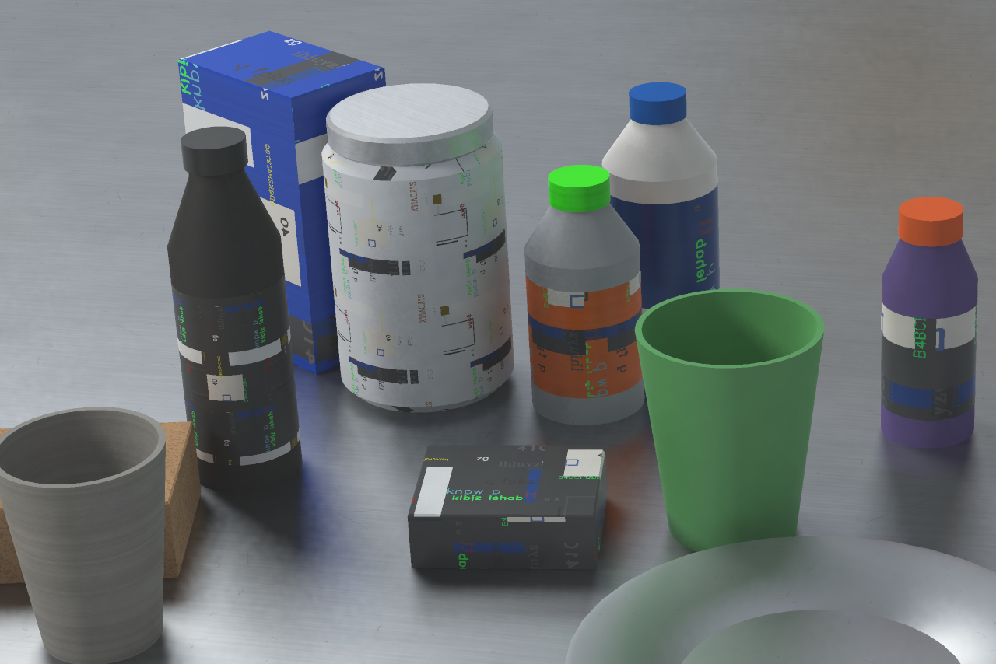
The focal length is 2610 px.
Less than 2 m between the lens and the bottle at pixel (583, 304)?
Yes
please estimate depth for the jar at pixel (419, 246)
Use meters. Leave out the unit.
1.27
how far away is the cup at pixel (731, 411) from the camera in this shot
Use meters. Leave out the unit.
1.13
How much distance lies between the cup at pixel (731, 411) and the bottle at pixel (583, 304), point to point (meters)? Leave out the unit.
0.16
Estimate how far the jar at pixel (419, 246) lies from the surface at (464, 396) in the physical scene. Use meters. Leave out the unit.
0.09
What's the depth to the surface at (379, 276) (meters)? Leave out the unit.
1.28
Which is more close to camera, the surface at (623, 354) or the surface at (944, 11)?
surface at (623, 354)
